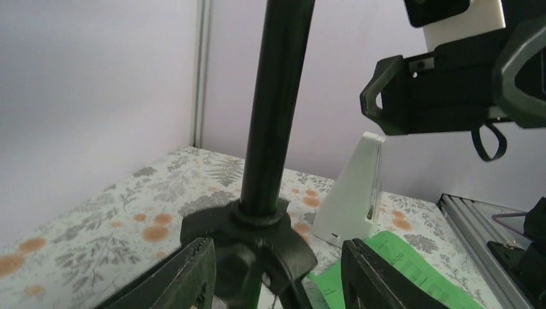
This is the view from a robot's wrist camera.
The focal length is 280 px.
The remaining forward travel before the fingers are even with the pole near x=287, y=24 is 5.4 centimeters.
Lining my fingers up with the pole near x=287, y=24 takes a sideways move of 0.3 centimeters to the right.
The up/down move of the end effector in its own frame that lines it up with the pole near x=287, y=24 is 7.1 centimeters up.
